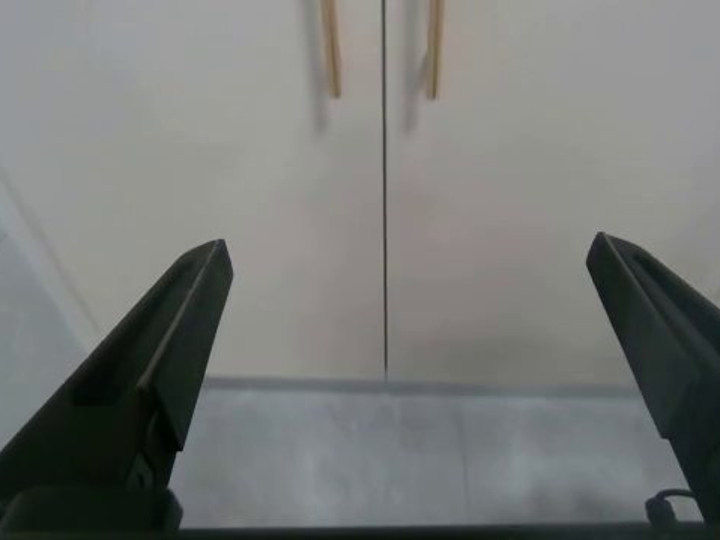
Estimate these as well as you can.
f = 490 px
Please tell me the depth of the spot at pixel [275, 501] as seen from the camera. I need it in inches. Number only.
30.9
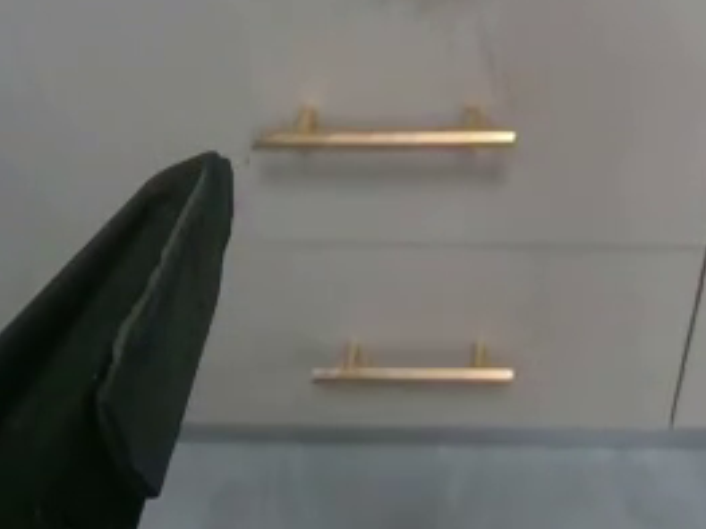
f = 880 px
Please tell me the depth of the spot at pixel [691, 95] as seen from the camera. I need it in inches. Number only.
20.2
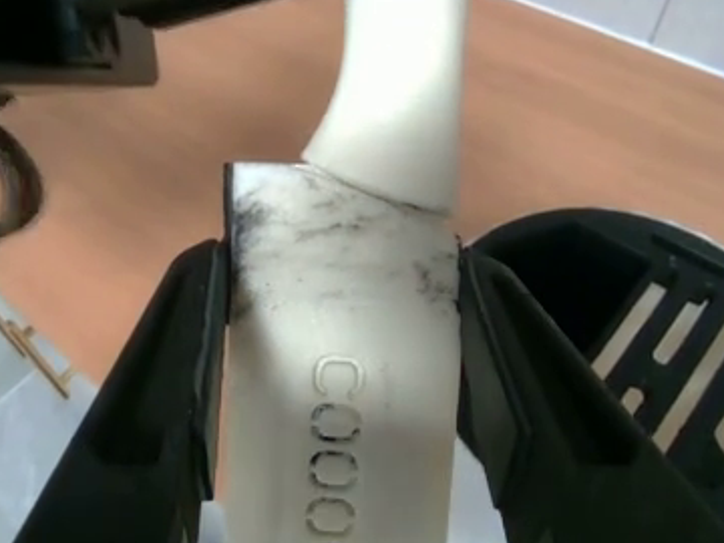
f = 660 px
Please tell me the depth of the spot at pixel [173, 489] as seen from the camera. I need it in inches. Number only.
3.0
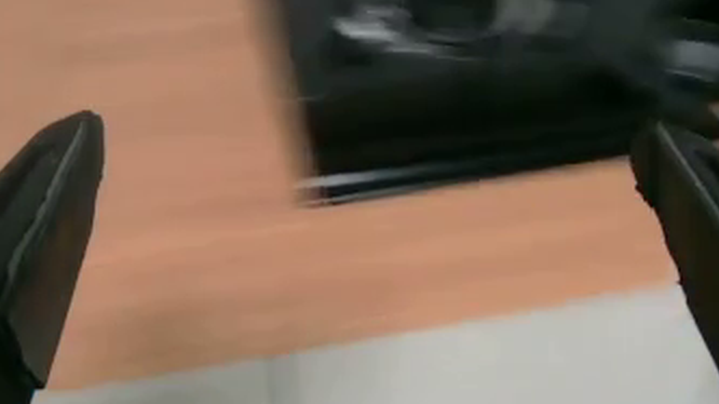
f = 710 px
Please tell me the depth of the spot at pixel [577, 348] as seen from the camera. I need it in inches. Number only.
19.2
